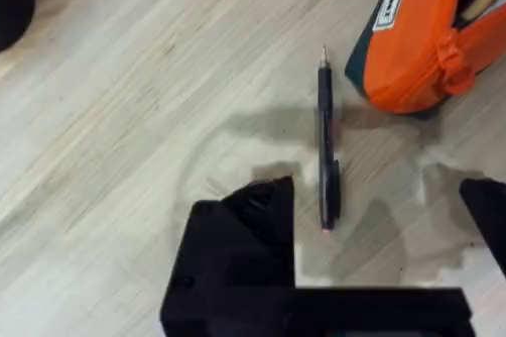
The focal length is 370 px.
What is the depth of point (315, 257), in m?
0.296
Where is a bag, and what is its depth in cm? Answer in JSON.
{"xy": [425, 45], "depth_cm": 20.9}
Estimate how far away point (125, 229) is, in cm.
30.7
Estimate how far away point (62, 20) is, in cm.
31.2
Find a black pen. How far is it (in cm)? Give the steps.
Pixel: (330, 166)
Edge pixels: (327, 54), (330, 231)
Apparent size = sqrt((330 - 327)^2 + (231 - 54)^2) = 177 px
True size ≈ 14.1 cm
Distance from the camera = focal length * true size / apparent size = 370 * 14.1 / 177 = 29.5 cm
